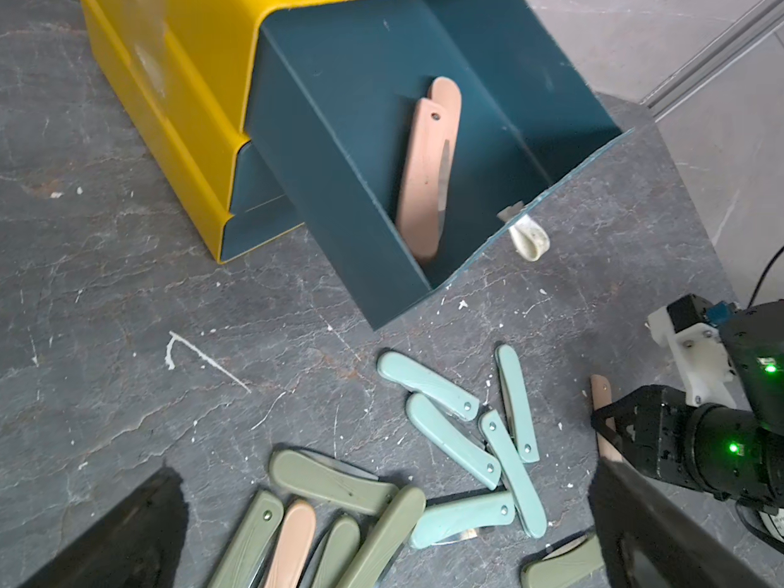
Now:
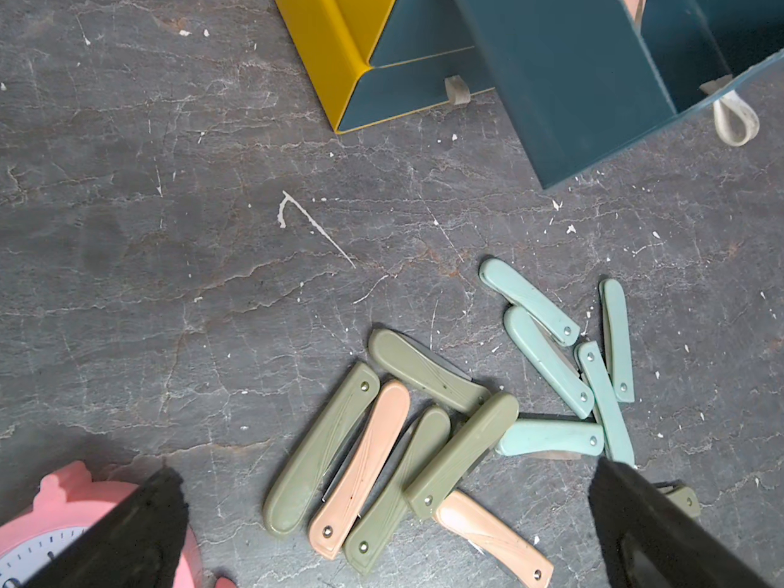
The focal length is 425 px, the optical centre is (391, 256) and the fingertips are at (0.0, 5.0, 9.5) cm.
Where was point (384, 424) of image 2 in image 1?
[290, 549]
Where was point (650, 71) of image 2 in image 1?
[407, 259]
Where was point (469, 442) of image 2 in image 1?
[378, 546]
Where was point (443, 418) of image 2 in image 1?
[351, 528]
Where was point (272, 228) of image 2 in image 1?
[160, 372]
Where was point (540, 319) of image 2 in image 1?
[440, 401]
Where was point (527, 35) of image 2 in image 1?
[328, 217]
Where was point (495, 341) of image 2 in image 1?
[400, 432]
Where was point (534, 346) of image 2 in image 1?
[436, 429]
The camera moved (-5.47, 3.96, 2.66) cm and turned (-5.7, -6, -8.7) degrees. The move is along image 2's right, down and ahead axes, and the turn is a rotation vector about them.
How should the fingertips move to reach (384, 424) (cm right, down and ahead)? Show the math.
In image 1: (290, 549)
Lens distortion: small
Without the rotation = (290, 549) rotated by (5.7, 6, 8.7) degrees = (304, 471)
Parallax in x = 304 - 384 = -80 px
Pixels from centre = 304 - 391 = -87 px
Depth = (focal length * move right - pixels from centre * move ahead) / parallax = (425 * (-5.47) - (-87) * 2.66) / (-80) = (-2324.75 - (-231.42)) / (-80) = -2093.33 / (-80) = 26.2 cm
Right of the camera: about -0.4 cm
Down from the camera: about 9.7 cm
From the fingertips = (right, down, depth) - fingertips = (-0.4, 9.7, 26.2) - (0.0, 5.0, 9.5) = (-0.4, 4.7, 16.7) cm
If I closed now, would that point be between the fingertips? no
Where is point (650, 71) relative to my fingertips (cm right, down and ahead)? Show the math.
In image 1: (407, 259)
Lens distortion: small
Without the rotation = (407, 259) rotated by (5.7, 6, 8.7) degrees = (455, 222)
Parallax in x = 455 - 650 = -195 px
Pixels from centre = 455 - 391 = 64 px
Depth = (focal length * move right - pixels from centre * move ahead) / parallax = (425 * (-5.47) - 64 * 2.66) / (-195) = (-2324.75 - 170.24) / (-195) = -2494.99 / (-195) = 12.8 cm
Right of the camera: about 7.8 cm
Down from the camera: about -5.2 cm
From the fingertips = (right, down, depth) - fingertips = (7.8, -5.2, 12.8) - (0.0, 5.0, 9.5) = (7.8, -10.2, 3.3) cm
If I closed now, would that point be between the fingertips? no
